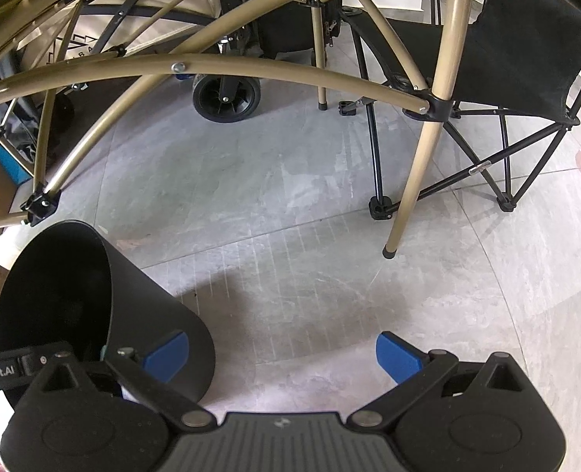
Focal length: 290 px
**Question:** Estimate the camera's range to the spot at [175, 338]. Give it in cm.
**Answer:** It's roughly 11.3cm from the lens.

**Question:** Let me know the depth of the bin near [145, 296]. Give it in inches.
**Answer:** Roughly 10.1in.

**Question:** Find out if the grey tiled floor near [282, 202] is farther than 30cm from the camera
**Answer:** Yes

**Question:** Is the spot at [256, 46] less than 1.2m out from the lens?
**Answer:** Yes

